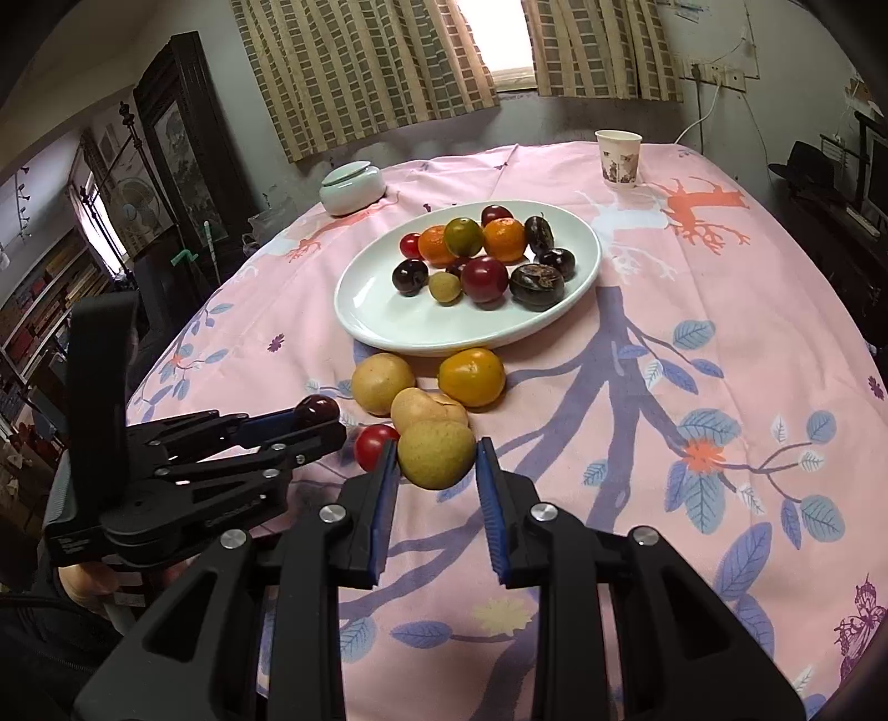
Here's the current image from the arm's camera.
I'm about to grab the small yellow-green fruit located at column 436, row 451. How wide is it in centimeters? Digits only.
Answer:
2.6
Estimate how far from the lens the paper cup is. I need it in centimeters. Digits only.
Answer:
36.1
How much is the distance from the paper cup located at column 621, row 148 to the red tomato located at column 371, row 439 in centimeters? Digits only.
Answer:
48.5
